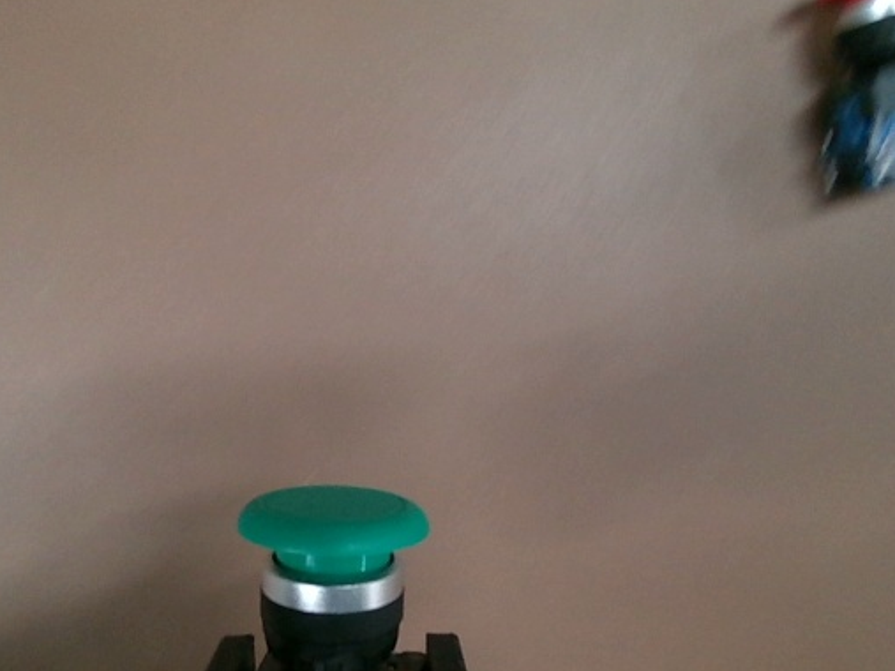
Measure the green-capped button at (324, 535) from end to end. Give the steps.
Actual size ≈ 3.5 cm
Opposite edges: (244, 535), (426, 535)
Size in pixels = 426 - 244 = 182 px
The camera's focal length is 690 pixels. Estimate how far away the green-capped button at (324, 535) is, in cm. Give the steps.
Depth = focal length · actual size / size in pixels = 690 · 3.5 / 182 = 13.3 cm
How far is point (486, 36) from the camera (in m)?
0.259
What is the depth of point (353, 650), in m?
0.129
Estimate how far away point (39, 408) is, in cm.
27.4
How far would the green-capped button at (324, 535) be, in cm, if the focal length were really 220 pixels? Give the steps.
Depth = focal length · actual size / size in pixels = 220 · 3.5 / 182 = 4.2 cm
